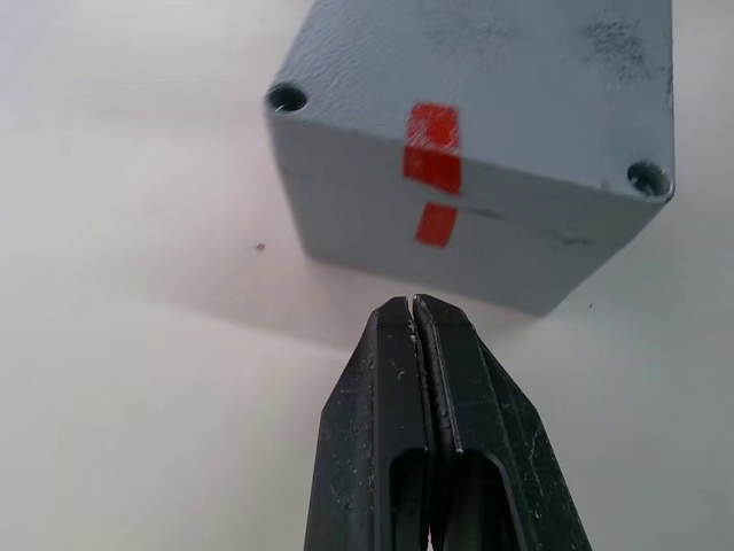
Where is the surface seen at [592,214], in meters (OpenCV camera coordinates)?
(0.041, -0.011, 0.082)

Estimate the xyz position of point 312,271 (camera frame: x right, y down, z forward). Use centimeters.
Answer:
(-1.6, -0.1, 13.2)

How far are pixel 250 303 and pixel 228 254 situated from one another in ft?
0.058

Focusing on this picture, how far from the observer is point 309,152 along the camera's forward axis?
0.089 metres

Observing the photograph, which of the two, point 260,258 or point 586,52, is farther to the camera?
point 260,258

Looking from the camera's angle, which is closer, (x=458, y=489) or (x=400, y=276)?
(x=458, y=489)

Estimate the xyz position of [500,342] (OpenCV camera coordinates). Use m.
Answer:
(0.036, 0.019, 0.123)

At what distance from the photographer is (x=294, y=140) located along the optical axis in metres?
0.087

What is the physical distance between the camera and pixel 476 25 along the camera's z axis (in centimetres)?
9.5

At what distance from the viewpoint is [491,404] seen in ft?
0.207

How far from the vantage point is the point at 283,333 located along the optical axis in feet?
0.404

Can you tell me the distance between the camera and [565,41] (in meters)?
0.094

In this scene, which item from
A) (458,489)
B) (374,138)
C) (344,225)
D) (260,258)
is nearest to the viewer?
(458,489)

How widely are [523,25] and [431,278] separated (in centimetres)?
6.3

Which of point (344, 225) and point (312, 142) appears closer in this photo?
point (312, 142)

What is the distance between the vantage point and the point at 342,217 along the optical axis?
0.349 feet

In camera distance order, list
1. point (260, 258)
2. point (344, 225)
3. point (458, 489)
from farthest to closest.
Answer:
point (260, 258) > point (344, 225) > point (458, 489)

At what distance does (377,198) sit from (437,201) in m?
0.013

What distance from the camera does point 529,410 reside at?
0.064 meters

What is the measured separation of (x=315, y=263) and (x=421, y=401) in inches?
2.96

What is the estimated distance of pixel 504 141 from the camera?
0.263ft
